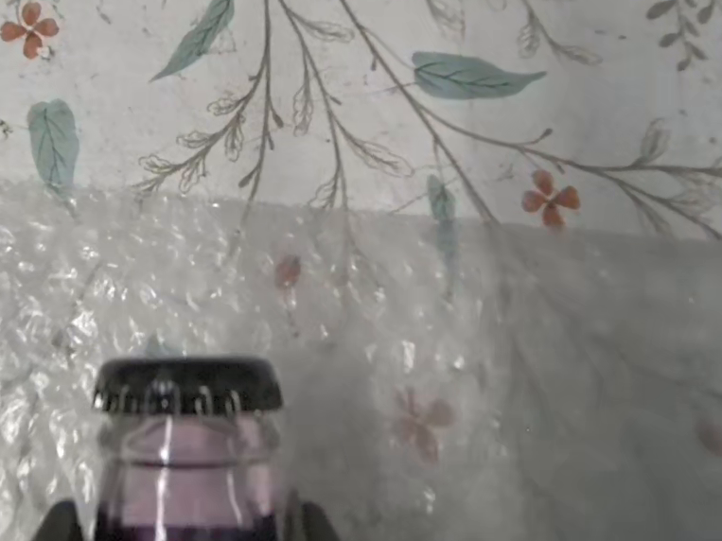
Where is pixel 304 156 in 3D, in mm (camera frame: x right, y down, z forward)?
(-15, -27, 160)

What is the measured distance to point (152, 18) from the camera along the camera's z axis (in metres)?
0.158

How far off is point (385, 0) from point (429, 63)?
21 millimetres

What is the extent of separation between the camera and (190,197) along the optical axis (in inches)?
5.91

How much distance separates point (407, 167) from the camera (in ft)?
0.547

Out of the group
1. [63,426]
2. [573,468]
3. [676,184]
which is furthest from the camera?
[676,184]

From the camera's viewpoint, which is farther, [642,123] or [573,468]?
[642,123]

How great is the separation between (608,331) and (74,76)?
14.1 cm

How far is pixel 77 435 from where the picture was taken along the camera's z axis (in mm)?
132

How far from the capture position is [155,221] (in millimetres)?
147

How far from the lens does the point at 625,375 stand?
0.555 feet

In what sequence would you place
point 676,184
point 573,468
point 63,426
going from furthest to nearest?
point 676,184 → point 573,468 → point 63,426

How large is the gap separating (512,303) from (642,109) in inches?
2.52

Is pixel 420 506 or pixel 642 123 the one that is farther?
pixel 642 123

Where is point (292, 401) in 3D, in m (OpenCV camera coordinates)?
(-0.016, 0.027, 0.147)

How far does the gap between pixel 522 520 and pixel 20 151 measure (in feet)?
0.449

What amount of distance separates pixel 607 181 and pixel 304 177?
3.01 inches

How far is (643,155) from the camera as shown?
0.185 m

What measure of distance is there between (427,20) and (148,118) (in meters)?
0.081

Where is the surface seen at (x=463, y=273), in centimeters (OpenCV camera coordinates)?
(2.2, 0.0, 16.4)

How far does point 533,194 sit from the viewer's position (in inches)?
6.84

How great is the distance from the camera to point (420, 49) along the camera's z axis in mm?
176

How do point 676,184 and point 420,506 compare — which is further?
point 676,184
